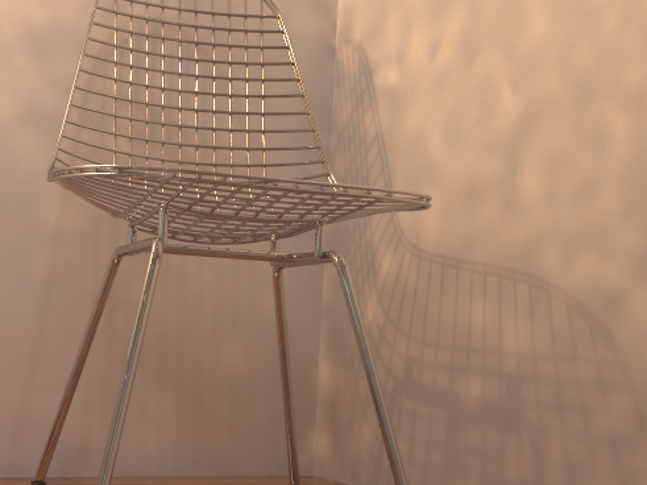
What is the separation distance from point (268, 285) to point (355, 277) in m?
0.16

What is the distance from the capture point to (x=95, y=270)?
2.00m

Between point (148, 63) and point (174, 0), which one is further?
point (174, 0)

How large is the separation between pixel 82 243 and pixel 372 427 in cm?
61

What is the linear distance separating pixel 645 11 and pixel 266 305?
33.9 inches

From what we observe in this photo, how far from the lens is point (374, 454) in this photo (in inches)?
81.0

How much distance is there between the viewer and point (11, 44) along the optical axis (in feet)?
6.35

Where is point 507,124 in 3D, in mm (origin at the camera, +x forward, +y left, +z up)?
(1855, -279, 178)

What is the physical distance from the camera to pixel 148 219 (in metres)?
1.75

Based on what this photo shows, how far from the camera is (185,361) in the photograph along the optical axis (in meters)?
2.08

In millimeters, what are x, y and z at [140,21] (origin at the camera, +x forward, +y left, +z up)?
(2066, 324, 388)

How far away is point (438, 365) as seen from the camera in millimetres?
1936

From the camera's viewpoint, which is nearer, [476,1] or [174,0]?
[476,1]

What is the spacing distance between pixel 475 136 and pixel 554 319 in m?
0.35

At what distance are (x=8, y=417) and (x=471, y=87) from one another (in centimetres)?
93

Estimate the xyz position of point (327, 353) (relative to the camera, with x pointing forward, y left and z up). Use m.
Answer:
(2.21, -0.01, -0.21)

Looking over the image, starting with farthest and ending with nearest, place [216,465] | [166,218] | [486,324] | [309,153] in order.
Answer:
[309,153] > [216,465] > [486,324] > [166,218]

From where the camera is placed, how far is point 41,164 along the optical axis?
195 centimetres

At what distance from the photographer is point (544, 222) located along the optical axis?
176cm

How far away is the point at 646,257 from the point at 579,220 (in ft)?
0.45

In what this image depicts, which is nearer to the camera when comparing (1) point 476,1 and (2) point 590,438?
(2) point 590,438

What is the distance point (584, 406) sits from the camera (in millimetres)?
1661

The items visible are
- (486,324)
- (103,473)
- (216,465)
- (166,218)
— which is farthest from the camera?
(216,465)
